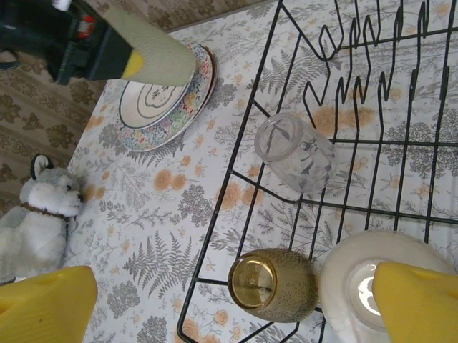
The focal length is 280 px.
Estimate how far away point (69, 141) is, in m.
0.777
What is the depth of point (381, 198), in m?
0.309
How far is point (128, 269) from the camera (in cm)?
46.2
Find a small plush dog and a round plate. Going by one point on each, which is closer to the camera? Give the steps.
Small plush dog: pixel (33, 226), depth ≈ 52.4 cm
Round plate: pixel (351, 311), depth ≈ 21.0 cm
Compare the depths: 21.0 < 52.4
Closer: round plate
